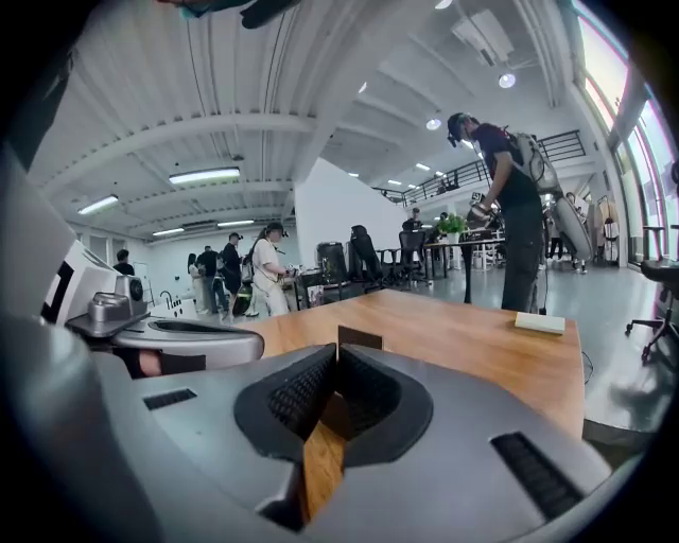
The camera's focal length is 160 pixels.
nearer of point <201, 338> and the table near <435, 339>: point <201, 338>
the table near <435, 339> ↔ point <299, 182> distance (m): 3.49
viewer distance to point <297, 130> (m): 1.61
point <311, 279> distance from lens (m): 1.77
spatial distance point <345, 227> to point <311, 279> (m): 2.52
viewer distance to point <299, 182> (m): 3.05
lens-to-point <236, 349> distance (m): 0.10
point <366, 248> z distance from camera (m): 2.15
